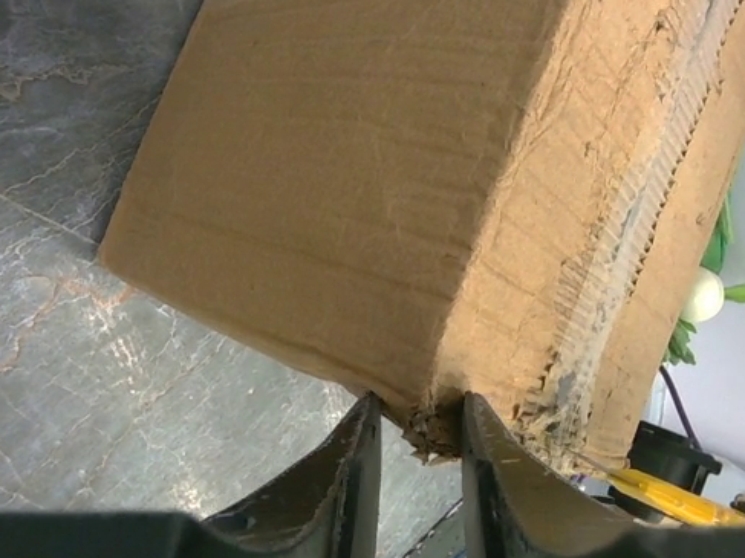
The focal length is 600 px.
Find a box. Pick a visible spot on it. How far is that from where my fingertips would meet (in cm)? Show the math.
Where the fingertips would meet: pixel (419, 407), depth: about 14.9 cm
Box: pixel (435, 181), depth: about 14.6 cm
Ahead = object depth - fingertip depth = 14.6 - 14.9 = -0.3 cm
Right of the fingertips: about 0.4 cm
Down from the fingertips: about -5.5 cm
Total distance = sqrt(ahead^2 + right^2 + down^2) = sqrt((-0.3)^2 + 0.4^2 + (-5.5)^2) = 5.5 cm
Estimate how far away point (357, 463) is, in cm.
9.7
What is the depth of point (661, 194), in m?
0.22
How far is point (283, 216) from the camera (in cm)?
17.4
